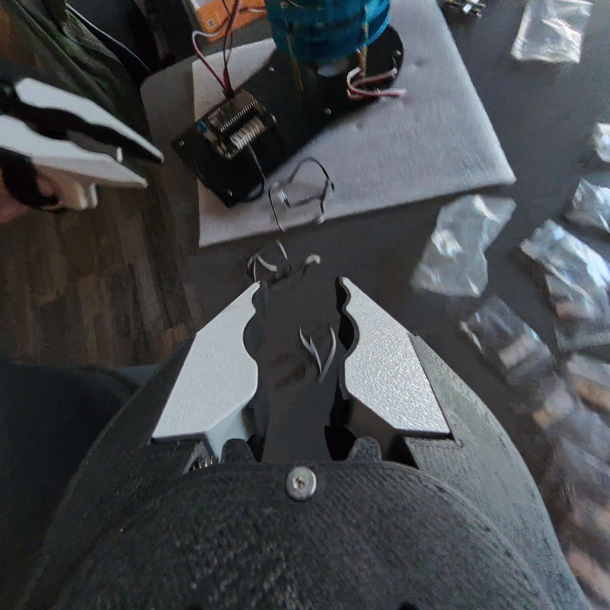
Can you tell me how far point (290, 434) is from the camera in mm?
215

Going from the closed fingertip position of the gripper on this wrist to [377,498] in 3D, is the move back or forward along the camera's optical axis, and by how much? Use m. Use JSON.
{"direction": "back", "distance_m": 0.105}

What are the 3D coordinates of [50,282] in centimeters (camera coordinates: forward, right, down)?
(162.4, -161.8, -14.0)

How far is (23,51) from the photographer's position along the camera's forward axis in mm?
2107

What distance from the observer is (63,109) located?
19.1 centimetres

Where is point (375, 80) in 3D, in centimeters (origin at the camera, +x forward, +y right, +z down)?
(27.1, 7.5, -23.8)

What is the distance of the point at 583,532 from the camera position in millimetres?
169

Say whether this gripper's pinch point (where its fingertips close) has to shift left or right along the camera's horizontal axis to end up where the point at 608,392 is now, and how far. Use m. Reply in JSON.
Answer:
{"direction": "right", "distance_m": 0.222}

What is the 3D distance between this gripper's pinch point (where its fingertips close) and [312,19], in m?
0.243

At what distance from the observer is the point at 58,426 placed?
275 mm

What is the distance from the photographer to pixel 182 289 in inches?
57.44

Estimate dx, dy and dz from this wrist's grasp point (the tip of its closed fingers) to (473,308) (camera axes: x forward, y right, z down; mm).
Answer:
(64, 145, 16)

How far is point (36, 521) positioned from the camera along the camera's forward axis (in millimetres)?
213

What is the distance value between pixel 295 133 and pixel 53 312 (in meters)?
2.006

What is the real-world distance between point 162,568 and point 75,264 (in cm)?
215.8

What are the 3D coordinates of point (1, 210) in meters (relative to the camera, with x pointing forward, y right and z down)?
(0.233, -0.276, -0.086)

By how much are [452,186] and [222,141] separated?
0.236 meters

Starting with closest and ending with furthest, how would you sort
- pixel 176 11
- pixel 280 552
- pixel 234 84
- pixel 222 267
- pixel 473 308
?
1. pixel 280 552
2. pixel 473 308
3. pixel 222 267
4. pixel 234 84
5. pixel 176 11

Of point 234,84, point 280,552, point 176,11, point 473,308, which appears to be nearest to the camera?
point 280,552

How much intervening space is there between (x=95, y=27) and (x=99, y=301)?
1.244 metres

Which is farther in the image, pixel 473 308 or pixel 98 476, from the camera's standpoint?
pixel 473 308

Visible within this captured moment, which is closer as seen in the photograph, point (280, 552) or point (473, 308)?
point (280, 552)

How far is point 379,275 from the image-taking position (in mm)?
237

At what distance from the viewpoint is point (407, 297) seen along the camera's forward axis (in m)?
0.228

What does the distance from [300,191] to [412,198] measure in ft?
0.368

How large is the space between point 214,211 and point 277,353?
0.558 feet
